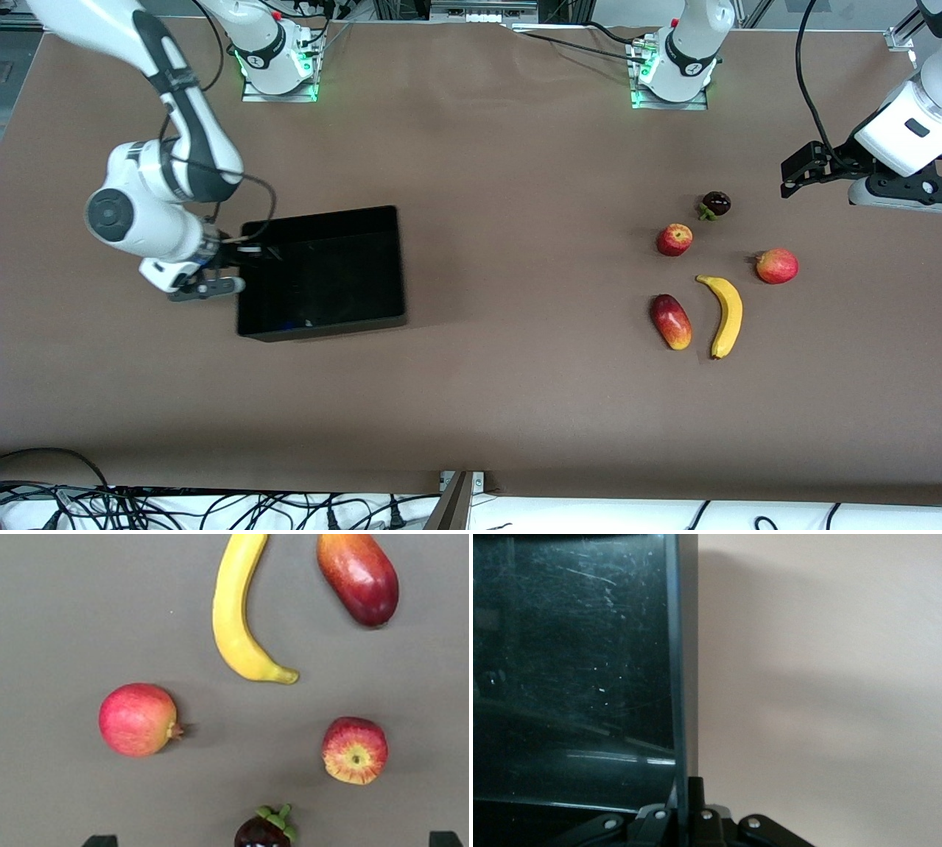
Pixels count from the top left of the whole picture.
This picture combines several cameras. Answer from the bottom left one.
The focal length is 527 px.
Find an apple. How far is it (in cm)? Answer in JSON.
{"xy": [354, 749], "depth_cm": 52.5}
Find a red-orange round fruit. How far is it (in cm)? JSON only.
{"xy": [140, 717], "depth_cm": 53.0}
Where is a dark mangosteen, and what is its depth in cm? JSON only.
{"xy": [263, 842], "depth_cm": 55.2}
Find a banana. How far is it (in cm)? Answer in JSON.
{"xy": [236, 594], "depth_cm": 54.2}
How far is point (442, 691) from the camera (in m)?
0.581
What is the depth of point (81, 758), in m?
0.599
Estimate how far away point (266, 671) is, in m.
0.562
